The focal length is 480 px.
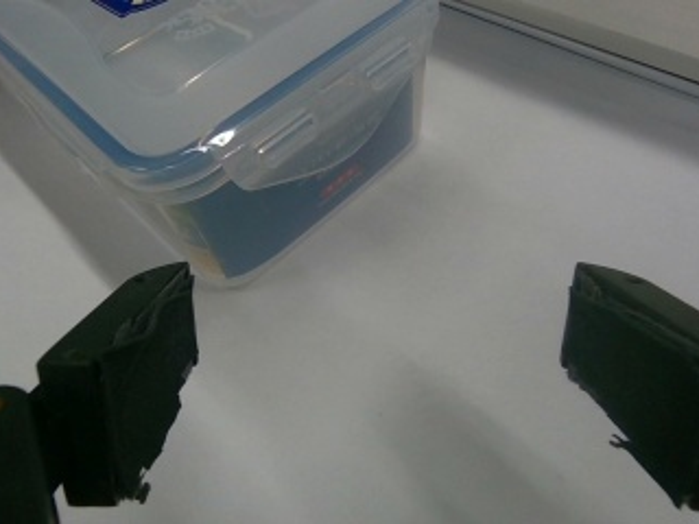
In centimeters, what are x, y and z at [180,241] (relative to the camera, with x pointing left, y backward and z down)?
(5.9, -16.2, -0.7)

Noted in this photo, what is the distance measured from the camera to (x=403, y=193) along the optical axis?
197 mm

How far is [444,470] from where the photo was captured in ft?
0.460

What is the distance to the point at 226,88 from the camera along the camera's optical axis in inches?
5.32

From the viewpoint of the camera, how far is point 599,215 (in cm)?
18.3

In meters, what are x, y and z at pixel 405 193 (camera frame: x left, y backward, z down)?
(-0.023, -0.197, -0.028)

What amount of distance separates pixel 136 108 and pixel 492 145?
143mm

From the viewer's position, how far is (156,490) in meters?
0.143

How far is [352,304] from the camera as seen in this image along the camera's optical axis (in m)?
0.172

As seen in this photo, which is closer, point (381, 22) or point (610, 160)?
point (381, 22)

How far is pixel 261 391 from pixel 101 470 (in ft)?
0.304

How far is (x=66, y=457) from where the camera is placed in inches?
2.58

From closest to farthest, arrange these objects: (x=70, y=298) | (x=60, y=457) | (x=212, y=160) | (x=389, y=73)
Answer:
(x=60, y=457)
(x=212, y=160)
(x=389, y=73)
(x=70, y=298)

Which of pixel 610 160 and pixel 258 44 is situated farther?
pixel 610 160

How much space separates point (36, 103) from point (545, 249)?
0.590 ft

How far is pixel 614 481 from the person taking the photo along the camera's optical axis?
13.5 cm

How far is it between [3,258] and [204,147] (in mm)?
133

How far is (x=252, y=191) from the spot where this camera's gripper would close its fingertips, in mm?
59

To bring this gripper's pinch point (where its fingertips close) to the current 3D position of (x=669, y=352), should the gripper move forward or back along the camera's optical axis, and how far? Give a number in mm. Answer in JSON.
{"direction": "back", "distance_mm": 42}

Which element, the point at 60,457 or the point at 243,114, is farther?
the point at 243,114

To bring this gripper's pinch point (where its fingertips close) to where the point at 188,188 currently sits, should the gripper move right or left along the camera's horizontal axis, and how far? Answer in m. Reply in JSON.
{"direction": "left", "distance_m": 0.050}

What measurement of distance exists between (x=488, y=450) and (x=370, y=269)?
7.3 centimetres

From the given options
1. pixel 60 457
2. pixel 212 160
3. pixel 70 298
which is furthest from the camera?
pixel 70 298

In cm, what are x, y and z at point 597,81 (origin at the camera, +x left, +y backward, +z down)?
(-11.5, -22.2, -8.4)

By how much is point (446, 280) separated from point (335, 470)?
0.075 metres

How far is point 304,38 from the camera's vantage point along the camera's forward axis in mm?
143

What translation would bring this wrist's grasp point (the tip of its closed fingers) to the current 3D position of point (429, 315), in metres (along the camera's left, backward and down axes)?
(-0.022, -0.055, 0.012)
